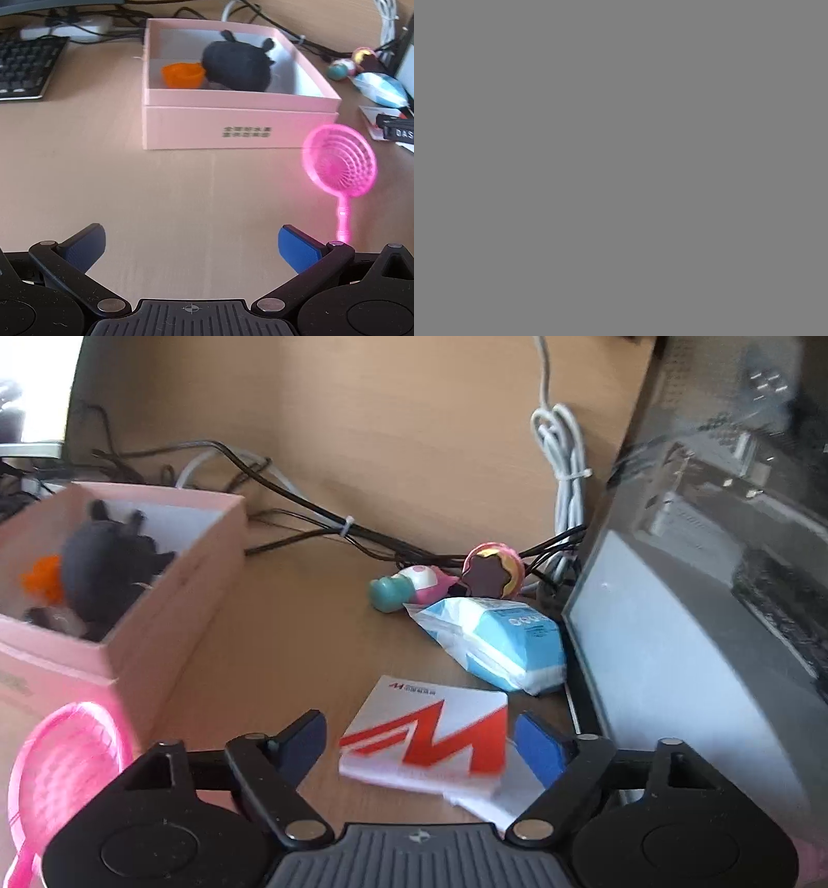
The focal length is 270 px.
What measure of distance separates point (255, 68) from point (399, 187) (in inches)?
9.25

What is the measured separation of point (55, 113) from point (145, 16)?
10.82 inches

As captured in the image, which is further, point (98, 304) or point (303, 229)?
point (303, 229)

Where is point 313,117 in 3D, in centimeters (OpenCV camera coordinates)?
(11.0, -5.2, 26.2)

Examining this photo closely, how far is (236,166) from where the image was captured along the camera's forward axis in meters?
0.265

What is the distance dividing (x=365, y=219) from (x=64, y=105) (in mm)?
365

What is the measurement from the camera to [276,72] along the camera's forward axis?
1.250 feet

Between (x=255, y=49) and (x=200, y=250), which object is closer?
(x=200, y=250)

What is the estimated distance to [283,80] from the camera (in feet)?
1.200

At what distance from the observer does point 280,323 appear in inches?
2.22

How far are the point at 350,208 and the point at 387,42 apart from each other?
41.4 cm

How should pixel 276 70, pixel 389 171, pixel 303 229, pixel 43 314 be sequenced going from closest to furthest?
pixel 43 314 → pixel 303 229 → pixel 389 171 → pixel 276 70

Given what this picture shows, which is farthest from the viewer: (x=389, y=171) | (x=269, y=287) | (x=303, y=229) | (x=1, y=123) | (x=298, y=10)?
(x=298, y=10)

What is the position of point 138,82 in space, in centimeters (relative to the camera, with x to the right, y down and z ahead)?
(-9.0, -11.4, 34.0)

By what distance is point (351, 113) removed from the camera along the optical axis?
0.367 meters

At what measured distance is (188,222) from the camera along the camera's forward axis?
0.714 feet

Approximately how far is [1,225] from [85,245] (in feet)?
0.475

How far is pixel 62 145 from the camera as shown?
250mm

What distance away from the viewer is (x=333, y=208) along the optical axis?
0.246 m

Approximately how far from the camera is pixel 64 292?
0.067m

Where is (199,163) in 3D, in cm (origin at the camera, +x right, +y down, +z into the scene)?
(-0.7, -0.4, 26.1)

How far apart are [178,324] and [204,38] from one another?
0.384 metres

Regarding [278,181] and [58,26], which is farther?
[58,26]
